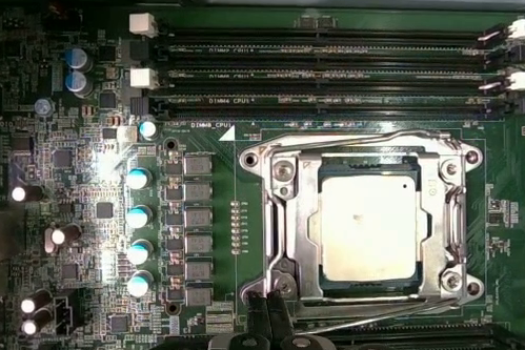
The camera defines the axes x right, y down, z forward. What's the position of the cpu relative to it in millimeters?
[51, 22, 168]

